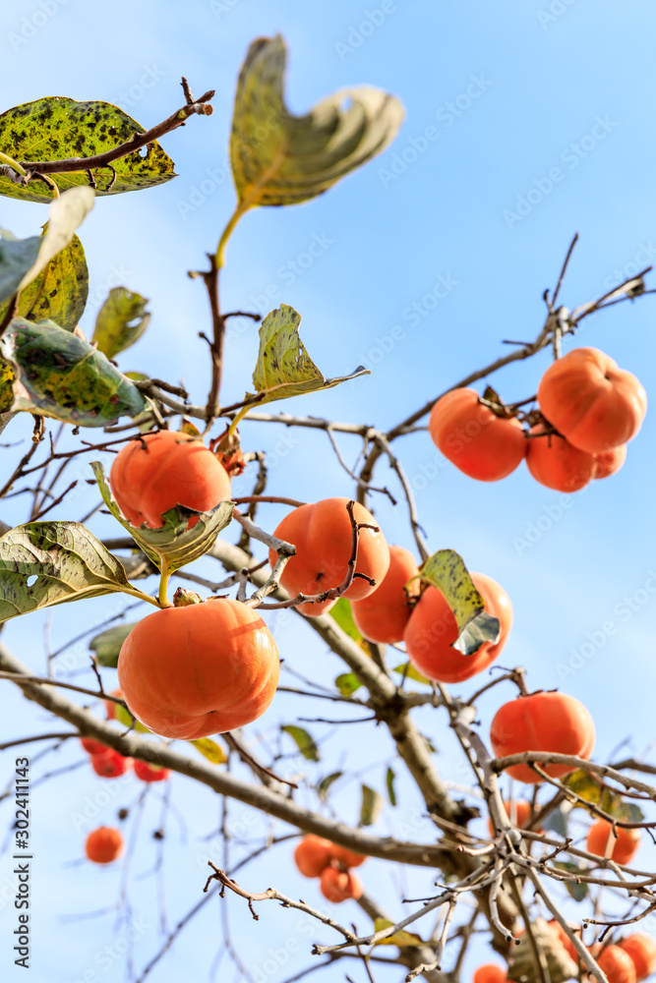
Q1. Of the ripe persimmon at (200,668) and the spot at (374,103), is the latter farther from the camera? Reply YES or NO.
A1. NO

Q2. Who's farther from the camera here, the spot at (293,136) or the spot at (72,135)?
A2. spot at (72,135)

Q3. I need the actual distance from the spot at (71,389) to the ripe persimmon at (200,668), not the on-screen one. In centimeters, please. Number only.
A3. 13.8

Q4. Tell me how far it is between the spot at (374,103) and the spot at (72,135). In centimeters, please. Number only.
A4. 25.8

